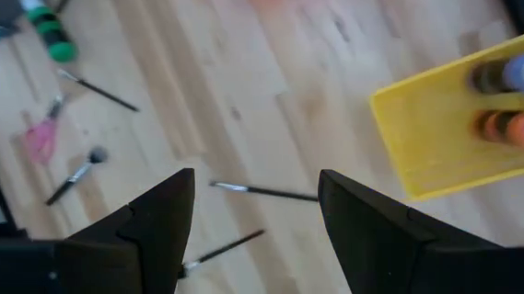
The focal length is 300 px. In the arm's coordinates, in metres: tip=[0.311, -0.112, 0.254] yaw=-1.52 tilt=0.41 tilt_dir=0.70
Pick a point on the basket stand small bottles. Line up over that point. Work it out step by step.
Basket stand small bottles: pixel (498, 102)
Going straight down, the gripper lands at: (294, 137)
Error right in the picture ≈ 0.207 m
Error up in the picture ≈ 0.040 m
Picture right, in the arm's axes = (cos(yaw), sin(yaw)) = (cos(-1.52), sin(-1.52)) = (0.051, -0.999)
Picture up, in the arm's axes = (-sin(yaw), cos(yaw)) = (0.999, 0.051)
Move = error right * picture right + error up * picture up = 0.207 * (0.051, -0.999) + 0.040 * (0.999, 0.051) = (0.051, -0.205) m
Goal = tip + move = (0.311, -0.112) + (0.051, -0.205) = (0.362, -0.317) m
Length of the move = sqrt(0.051^2 + (-0.205)^2) = 0.211 m
Already lined up (within 0.02 m)? 0.211 >= 0.02, so no
